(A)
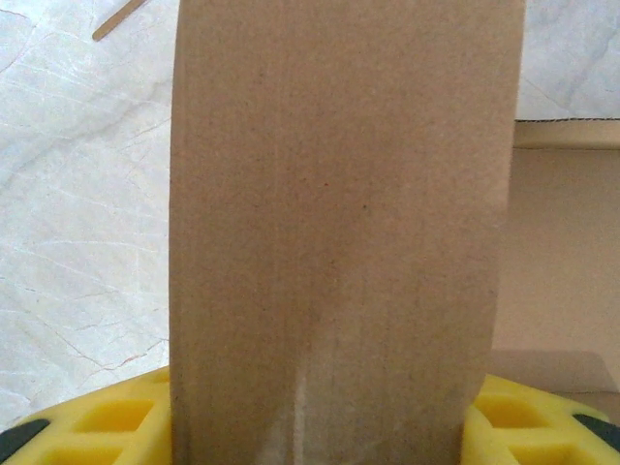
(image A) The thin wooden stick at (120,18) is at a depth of 194 mm.
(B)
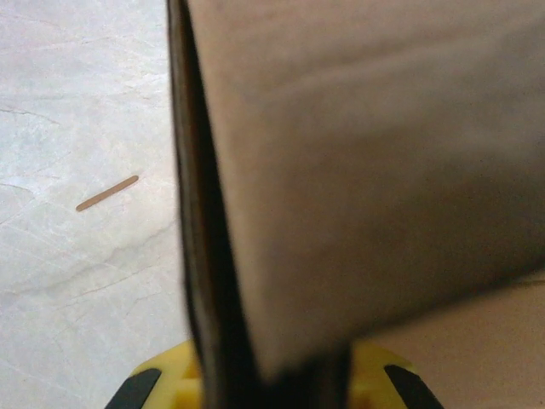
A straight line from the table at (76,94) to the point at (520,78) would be 289 mm long.
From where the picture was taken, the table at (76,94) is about 244 mm away.
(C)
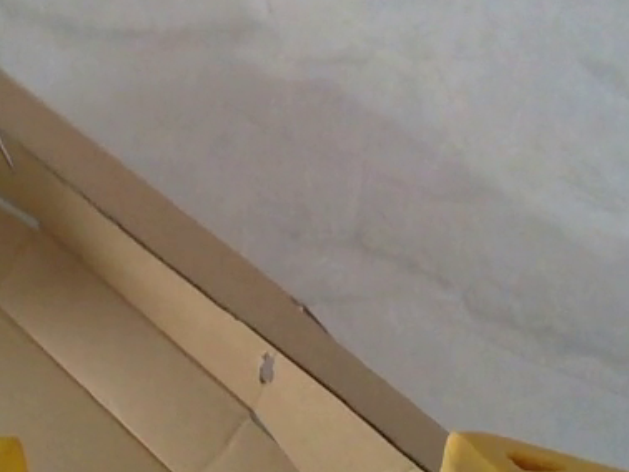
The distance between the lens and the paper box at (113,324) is 336 mm.
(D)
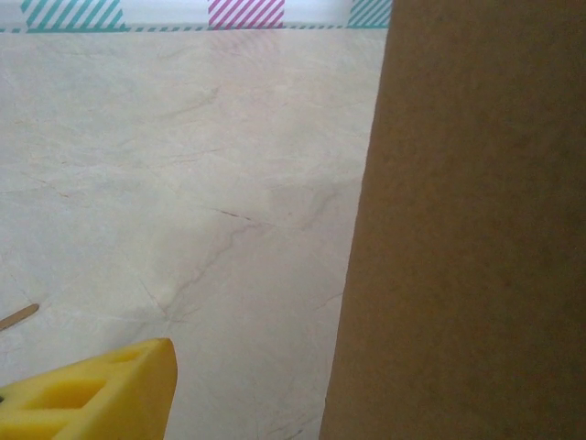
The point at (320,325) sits 165 mm from the camera.
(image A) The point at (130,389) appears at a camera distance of 73 mm.
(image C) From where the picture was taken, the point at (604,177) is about 362 mm away.
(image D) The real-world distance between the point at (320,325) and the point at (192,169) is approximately 125 mm.
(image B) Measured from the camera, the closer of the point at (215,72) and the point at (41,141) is the point at (215,72).
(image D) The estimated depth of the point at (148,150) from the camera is 232 mm.
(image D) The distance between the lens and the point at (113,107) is 260 mm.
